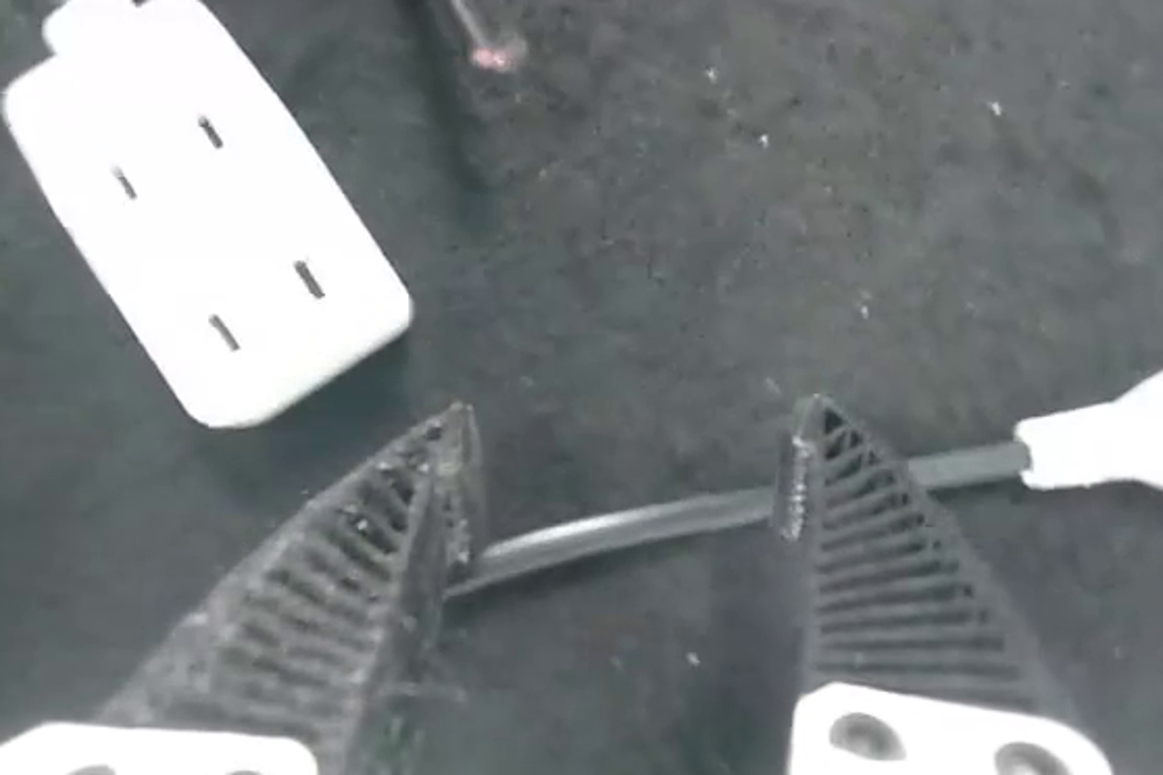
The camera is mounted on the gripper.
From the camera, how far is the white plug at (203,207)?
around 0.118 metres
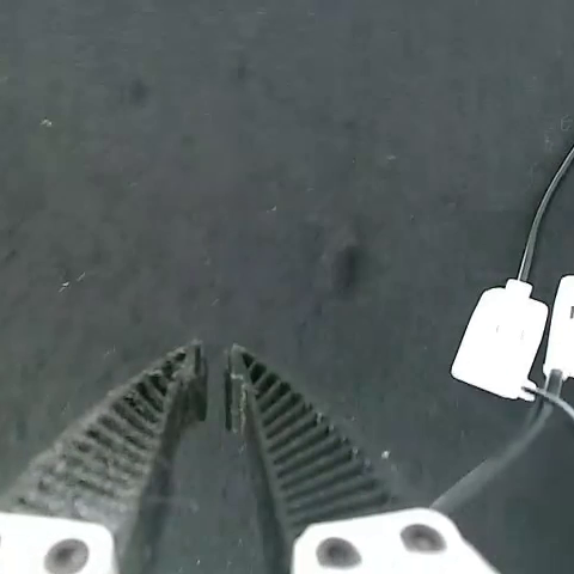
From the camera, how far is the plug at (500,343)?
around 0.279 metres
